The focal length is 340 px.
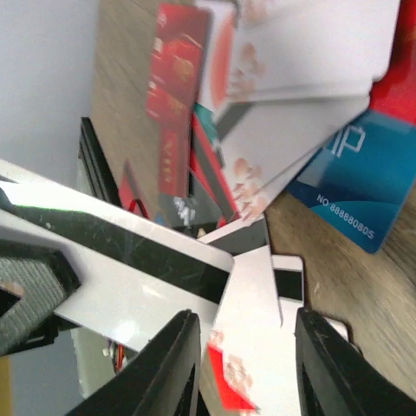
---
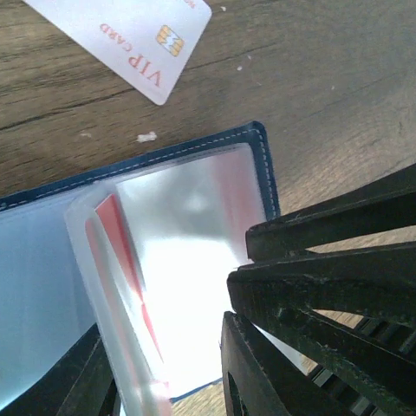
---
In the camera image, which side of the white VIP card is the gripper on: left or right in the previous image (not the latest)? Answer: Left.
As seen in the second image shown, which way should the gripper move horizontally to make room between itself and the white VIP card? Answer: Right.
